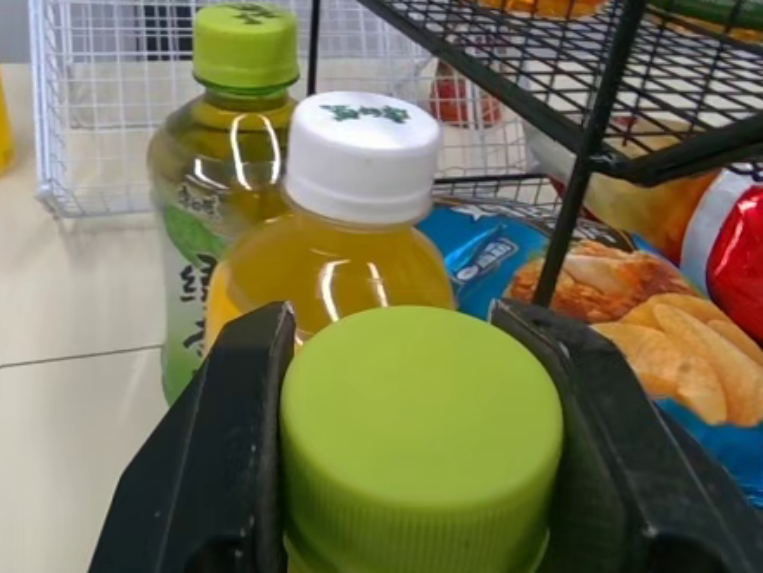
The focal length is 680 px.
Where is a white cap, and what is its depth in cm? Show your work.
Position in the image: (362, 149)
Endpoints: (290, 147), (435, 170)
Size in the image = sqrt((435 - 290)^2 + (170 - 147)^2) = 147 px
Physical size: about 2.7 cm
Distance = focal length * physical size / size in the image = 680 * 2.7 / 147 = 12.5 cm
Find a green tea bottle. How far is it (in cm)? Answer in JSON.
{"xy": [217, 153], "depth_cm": 19.9}
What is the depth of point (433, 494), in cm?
6.4
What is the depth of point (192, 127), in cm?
20.3
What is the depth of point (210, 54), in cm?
18.6
